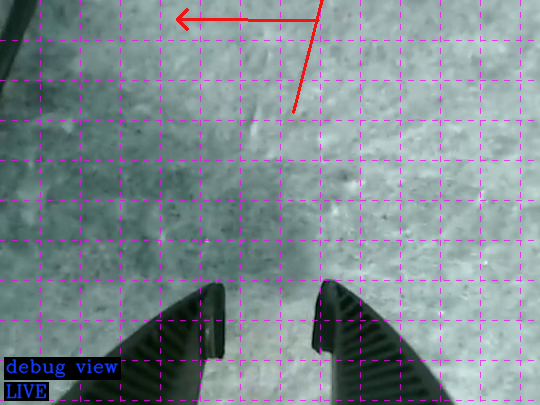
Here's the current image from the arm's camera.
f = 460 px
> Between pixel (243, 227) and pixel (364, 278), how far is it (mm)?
40mm or so.
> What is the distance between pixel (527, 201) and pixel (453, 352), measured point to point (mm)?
I'd say 51mm.
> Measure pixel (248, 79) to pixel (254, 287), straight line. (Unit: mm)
I get 64mm.
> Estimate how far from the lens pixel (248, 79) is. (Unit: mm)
I'd say 140mm.
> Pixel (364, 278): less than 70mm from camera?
No
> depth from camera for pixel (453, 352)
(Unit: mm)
That's 144mm.
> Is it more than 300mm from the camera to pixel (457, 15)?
No
